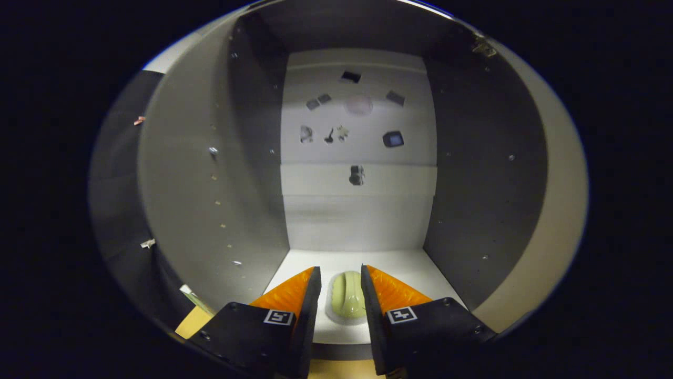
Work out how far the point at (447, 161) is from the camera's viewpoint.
around 30.3 cm
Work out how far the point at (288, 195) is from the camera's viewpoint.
around 36.8 cm
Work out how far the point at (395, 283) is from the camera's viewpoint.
around 10.4 cm
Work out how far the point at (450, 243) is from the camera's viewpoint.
around 28.3 cm
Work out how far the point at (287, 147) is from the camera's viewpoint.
around 34.4 cm
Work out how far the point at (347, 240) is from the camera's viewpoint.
around 39.4 cm
